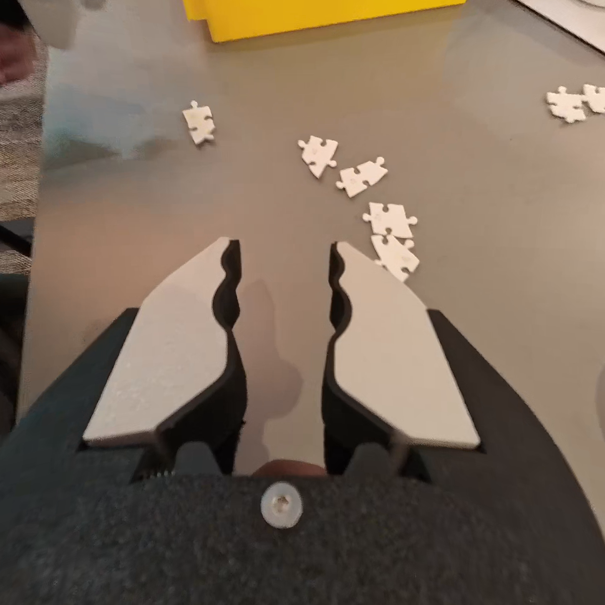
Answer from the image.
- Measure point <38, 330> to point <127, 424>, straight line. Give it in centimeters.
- 21.0 cm
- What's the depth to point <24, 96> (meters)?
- 1.106 m
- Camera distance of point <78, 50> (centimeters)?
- 29.3 cm
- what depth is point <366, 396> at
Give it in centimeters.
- 7.2 cm
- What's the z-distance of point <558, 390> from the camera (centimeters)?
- 22.5 cm
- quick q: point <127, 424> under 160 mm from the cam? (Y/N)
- Y
